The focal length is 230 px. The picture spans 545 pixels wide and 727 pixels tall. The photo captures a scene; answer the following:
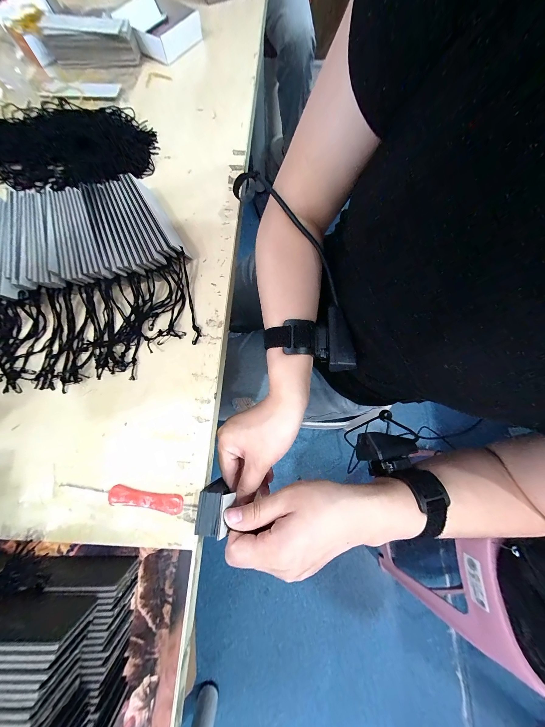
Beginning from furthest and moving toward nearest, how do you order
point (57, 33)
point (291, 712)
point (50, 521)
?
point (291, 712)
point (57, 33)
point (50, 521)

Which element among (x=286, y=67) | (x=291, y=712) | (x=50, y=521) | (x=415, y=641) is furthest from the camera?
(x=286, y=67)

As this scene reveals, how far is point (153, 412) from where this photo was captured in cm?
22.7

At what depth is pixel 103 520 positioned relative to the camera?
0.203m

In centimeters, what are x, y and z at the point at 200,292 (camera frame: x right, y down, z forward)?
(-8.3, -8.2, 26.6)

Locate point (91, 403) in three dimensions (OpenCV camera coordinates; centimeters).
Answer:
(-18.0, 4.0, 23.1)

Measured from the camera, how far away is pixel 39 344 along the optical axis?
0.247 metres

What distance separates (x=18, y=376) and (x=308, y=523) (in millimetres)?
309

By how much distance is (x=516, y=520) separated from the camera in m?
0.222

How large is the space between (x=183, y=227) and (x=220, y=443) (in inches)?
10.46

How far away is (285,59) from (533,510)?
4.550ft

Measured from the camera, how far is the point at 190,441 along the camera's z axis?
220 mm

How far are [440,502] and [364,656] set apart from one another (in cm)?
100.8

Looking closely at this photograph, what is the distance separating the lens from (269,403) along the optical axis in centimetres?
23.2

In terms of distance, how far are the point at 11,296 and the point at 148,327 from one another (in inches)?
5.44

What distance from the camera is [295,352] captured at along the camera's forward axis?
0.235 metres

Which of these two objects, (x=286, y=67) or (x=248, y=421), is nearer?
(x=248, y=421)

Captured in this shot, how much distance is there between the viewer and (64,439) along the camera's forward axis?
0.221 meters

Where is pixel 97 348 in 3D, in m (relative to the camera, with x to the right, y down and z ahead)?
(-0.182, -0.016, 0.242)

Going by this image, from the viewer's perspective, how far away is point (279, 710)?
70.2 centimetres

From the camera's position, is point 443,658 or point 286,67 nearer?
point 443,658

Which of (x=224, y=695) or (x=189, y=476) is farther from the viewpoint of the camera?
(x=224, y=695)

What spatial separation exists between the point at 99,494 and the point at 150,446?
0.057 meters
